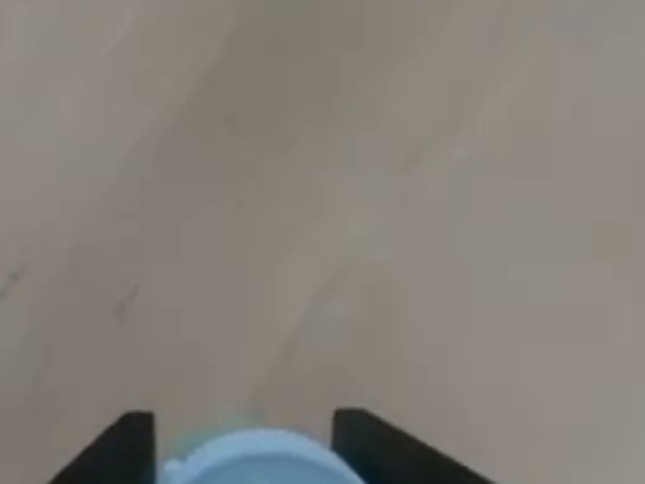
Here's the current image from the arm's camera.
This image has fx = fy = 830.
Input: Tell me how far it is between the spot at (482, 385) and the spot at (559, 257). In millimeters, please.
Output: 33 mm
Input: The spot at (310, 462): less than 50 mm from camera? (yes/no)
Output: no
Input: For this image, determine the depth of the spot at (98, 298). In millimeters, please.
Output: 178 mm
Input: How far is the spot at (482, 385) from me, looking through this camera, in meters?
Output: 0.19 m
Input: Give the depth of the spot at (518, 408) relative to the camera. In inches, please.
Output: 7 in
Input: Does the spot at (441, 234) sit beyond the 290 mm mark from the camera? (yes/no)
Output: no
